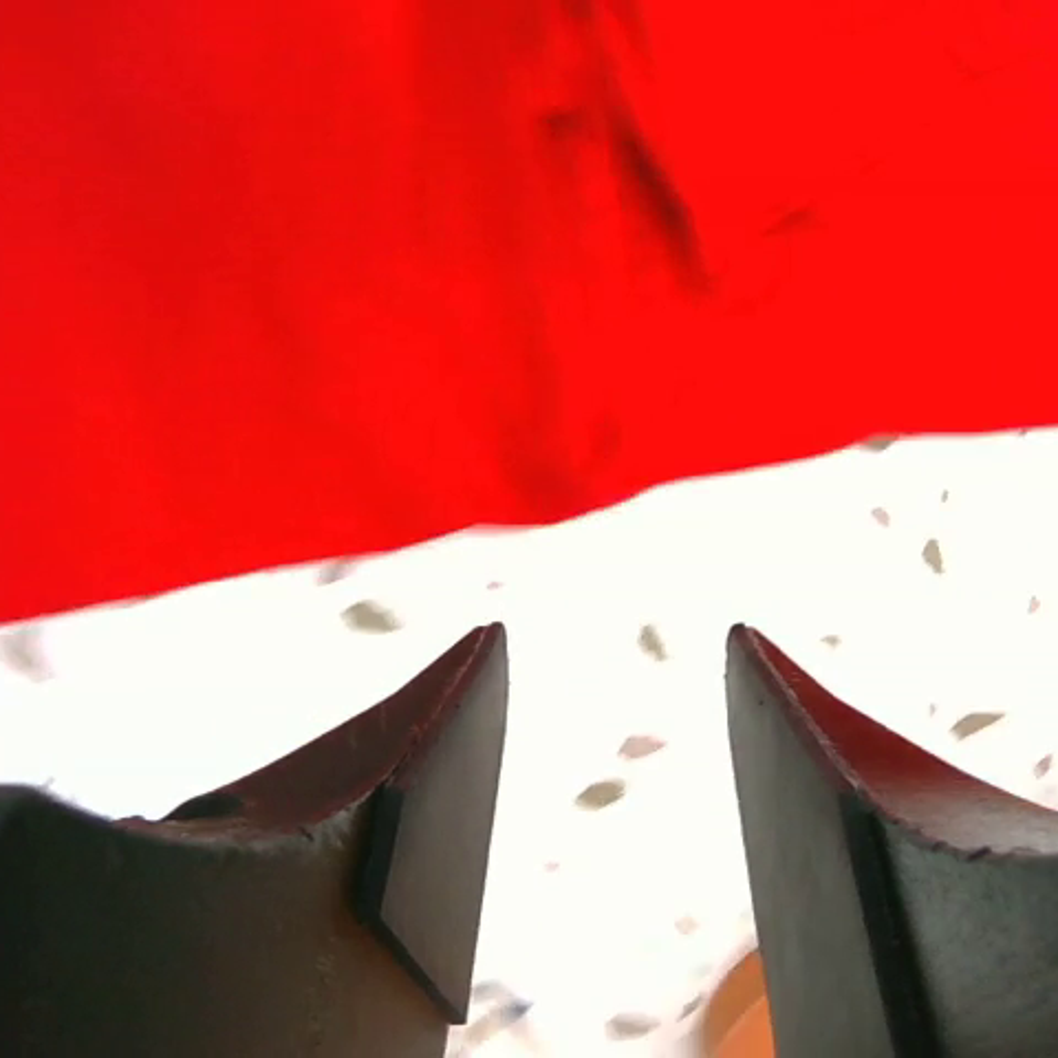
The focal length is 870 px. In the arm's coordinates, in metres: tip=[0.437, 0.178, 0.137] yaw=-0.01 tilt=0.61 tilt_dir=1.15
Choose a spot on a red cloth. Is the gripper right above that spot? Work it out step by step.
Red cloth: at (274, 285)
Where the gripper would land: (509, 483)
Gap right in the image ≈ -0.060 m
Gap up in the image ≈ 0.056 m
Image right, in the arm's axes = (cos(yaw), sin(yaw)) = (cos(-0.01), sin(-0.01)) = (1.000, -0.010)
Image up, in the arm's axes = (-sin(yaw), cos(yaw)) = (0.010, 1.000)
Move = gap right · image right + gap up · image up = -0.060 · (1.000, -0.010) + 0.056 · (0.010, 1.000) = (-0.059, 0.057) m
Target = tip + move = (0.437, 0.178) + (-0.059, 0.057) = (0.378, 0.235) m
Length of the move = √((-0.059)² + 0.057²) = 0.082 m
Lined up (within 0.02 m)? 0.082 ≥ 0.02, so no
